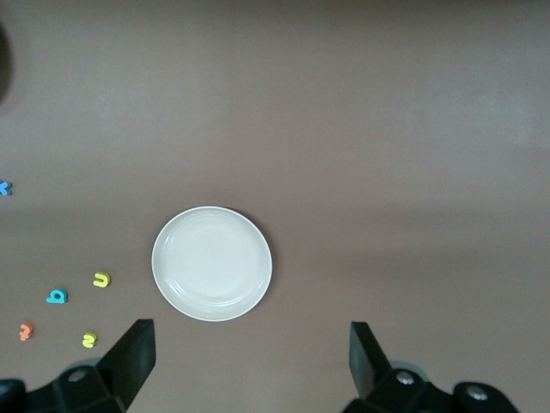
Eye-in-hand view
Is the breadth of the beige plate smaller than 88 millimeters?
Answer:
nope
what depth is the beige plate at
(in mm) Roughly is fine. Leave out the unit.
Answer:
567
